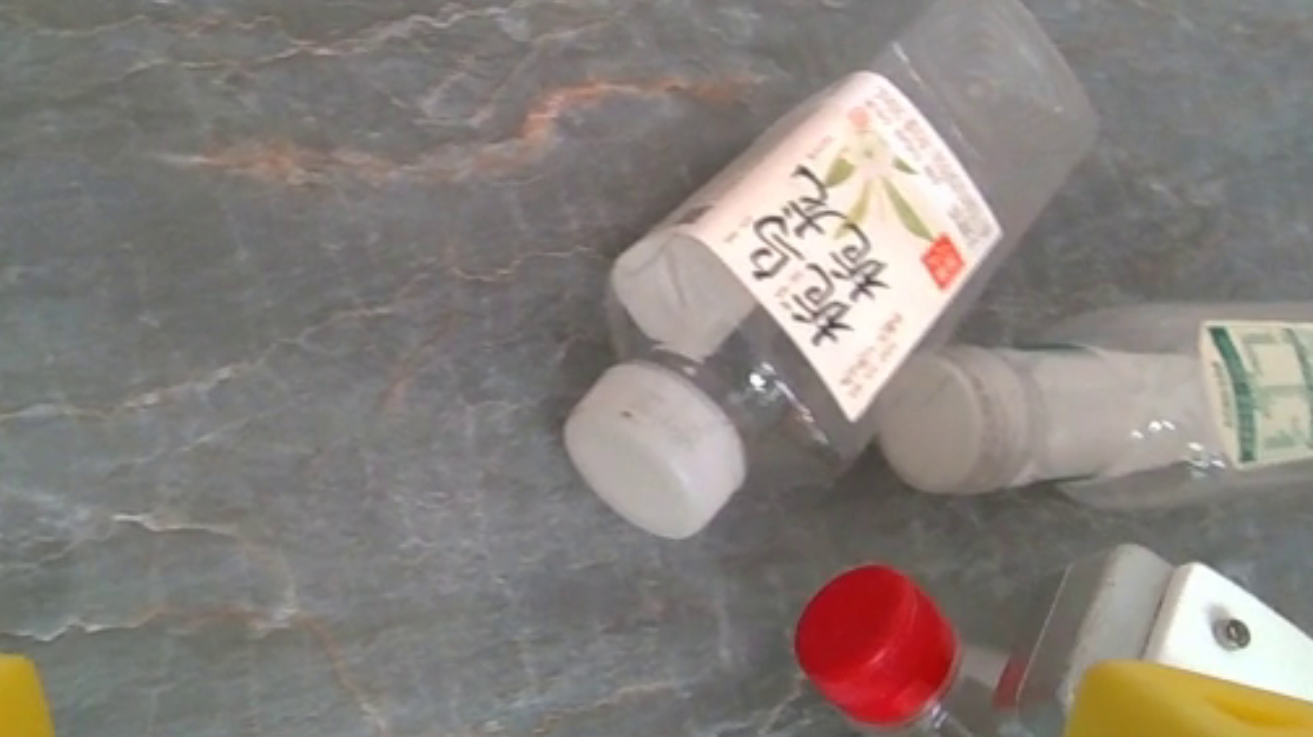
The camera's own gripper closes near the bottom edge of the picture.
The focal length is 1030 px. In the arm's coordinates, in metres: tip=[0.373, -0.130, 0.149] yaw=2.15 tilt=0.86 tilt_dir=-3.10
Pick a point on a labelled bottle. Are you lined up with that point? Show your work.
Labelled bottle: pixel (767, 311)
Where the gripper would land if it went straight down: (224, 649)
Gap right in the picture: about 0.106 m
Gap up in the picture: about 0.072 m
Picture right, in the arm's axes = (cos(yaw), sin(yaw)) = (cos(2.15), sin(2.15)) = (-0.547, 0.837)
Picture up, in the arm's axes = (-sin(yaw), cos(yaw)) = (-0.837, -0.547)
Move = gap right * picture right + gap up * picture up = 0.106 * (-0.547, 0.837) + 0.072 * (-0.837, -0.547) = (-0.118, 0.049) m
Goal = tip + move = (0.373, -0.130) + (-0.118, 0.049) = (0.255, -0.081) m
Distance to move = sqrt((-0.118)^2 + 0.049^2) = 0.128 m
Lined up (within 0.02 m)? 0.128 >= 0.02, so no
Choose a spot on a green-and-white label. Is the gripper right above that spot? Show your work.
Green-and-white label: pixel (1298, 389)
Where the gripper would land if it went straight down: (224, 649)
Gap right in the picture: about 0.291 m
Gap up in the picture: about 0.065 m
Picture right, in the arm's axes = (cos(yaw), sin(yaw)) = (cos(2.15), sin(2.15)) = (-0.547, 0.837)
Picture up, in the arm's axes = (-sin(yaw), cos(yaw)) = (-0.837, -0.547)
Move = gap right * picture right + gap up * picture up = 0.291 * (-0.547, 0.837) + 0.065 * (-0.837, -0.547) = (-0.214, 0.208) m
Goal = tip + move = (0.373, -0.130) + (-0.214, 0.208) = (0.159, 0.078) m
Distance to move = sqrt((-0.214)^2 + 0.208^2) = 0.298 m
Lined up (within 0.02 m)? 0.298 >= 0.02, so no
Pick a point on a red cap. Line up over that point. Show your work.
Red cap: pixel (876, 644)
Where the gripper would land if it went straight down: (224, 649)
Gap right in the picture: about 0.122 m
Gap up in the picture: about -0.001 m
Picture right, in the arm's axes = (cos(yaw), sin(yaw)) = (cos(2.15), sin(2.15)) = (-0.547, 0.837)
Picture up, in the arm's axes = (-sin(yaw), cos(yaw)) = (-0.837, -0.547)
Move = gap right * picture right + gap up * picture up = 0.122 * (-0.547, 0.837) + (-0.001) * (-0.837, -0.547) = (-0.066, 0.103) m
Goal = tip + move = (0.373, -0.130) + (-0.066, 0.103) = (0.307, -0.027) m
Distance to move = sqrt((-0.066)^2 + 0.103^2) = 0.122 m
Lined up before the move (within 0.02 m)? 0.122 >= 0.02, so no
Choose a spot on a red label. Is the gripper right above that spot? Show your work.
Red label: pixel (946, 261)
Where the gripper would land if it went straight down: (224, 649)
Gap right in the picture: about 0.164 m
Gap up in the picture: about 0.091 m
Picture right, in the arm's axes = (cos(yaw), sin(yaw)) = (cos(2.15), sin(2.15)) = (-0.547, 0.837)
Picture up, in the arm's axes = (-sin(yaw), cos(yaw)) = (-0.837, -0.547)
Move = gap right * picture right + gap up * picture up = 0.164 * (-0.547, 0.837) + 0.091 * (-0.837, -0.547) = (-0.166, 0.087) m
Goal = tip + move = (0.373, -0.130) + (-0.166, 0.087) = (0.207, -0.043) m
Distance to move = sqrt((-0.166)^2 + 0.087^2) = 0.187 m
Lined up (within 0.02 m)? 0.187 >= 0.02, so no
